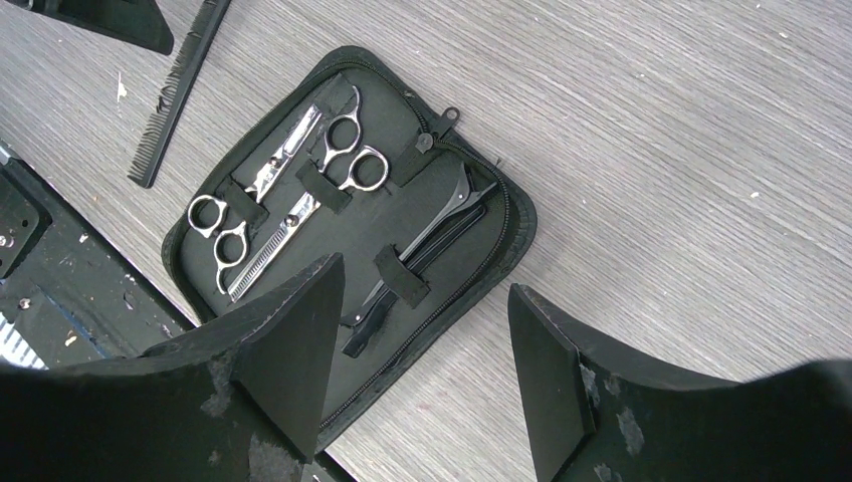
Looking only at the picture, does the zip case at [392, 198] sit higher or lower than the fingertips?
In the picture, the zip case at [392, 198] appears higher than the fingertips.
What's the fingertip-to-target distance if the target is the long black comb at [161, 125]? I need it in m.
0.292 metres in a straight line.
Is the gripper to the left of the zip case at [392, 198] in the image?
no
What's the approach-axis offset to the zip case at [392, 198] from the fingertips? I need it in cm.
Around 11.8 centimetres to go.
